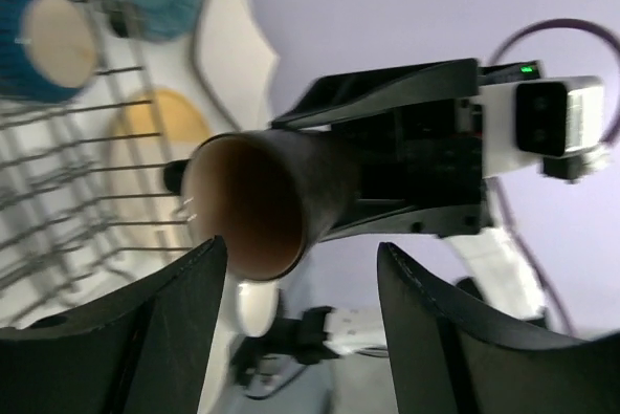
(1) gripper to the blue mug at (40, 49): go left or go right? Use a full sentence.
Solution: Measured against the claw, the blue mug at (40, 49) lies left.
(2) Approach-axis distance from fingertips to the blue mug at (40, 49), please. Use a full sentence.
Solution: The remaining forward travel before the fingers are even with the blue mug at (40, 49) is 0.169 m.
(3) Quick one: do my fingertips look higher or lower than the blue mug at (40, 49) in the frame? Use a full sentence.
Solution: In the frame, the fingertips appear lower than the blue mug at (40, 49).
